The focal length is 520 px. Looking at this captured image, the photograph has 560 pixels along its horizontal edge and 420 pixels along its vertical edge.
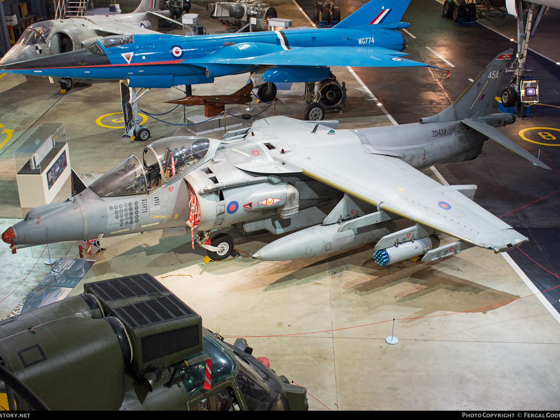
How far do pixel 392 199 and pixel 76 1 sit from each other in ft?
88.2

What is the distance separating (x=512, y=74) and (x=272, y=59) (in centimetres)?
1187

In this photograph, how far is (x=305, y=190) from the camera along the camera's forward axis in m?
11.5

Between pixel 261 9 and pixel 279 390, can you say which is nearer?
pixel 279 390

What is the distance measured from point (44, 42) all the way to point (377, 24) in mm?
12793

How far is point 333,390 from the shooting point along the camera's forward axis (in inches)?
325

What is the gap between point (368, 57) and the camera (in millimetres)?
17612

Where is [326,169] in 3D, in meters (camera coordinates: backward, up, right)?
(-10.87, 0.85, 0.97)

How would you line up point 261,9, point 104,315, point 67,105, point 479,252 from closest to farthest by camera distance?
1. point 104,315
2. point 479,252
3. point 67,105
4. point 261,9

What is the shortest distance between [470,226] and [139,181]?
6.39 metres

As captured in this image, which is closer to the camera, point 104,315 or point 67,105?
point 104,315

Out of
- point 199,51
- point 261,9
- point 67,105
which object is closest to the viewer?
point 199,51

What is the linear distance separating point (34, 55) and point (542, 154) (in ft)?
59.8

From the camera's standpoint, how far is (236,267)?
11.3m

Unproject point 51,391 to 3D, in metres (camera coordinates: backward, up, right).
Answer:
(-4.61, -1.62, -2.04)

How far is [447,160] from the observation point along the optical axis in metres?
13.6

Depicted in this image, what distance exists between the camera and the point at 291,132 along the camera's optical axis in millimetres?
12063

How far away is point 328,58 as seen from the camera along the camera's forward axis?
684 inches

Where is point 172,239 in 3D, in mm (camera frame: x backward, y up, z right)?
(-12185, -695, -2543)

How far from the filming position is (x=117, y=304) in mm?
5819

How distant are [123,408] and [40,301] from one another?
18.2ft

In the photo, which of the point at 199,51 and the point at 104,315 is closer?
the point at 104,315

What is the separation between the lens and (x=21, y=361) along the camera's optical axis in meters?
4.58
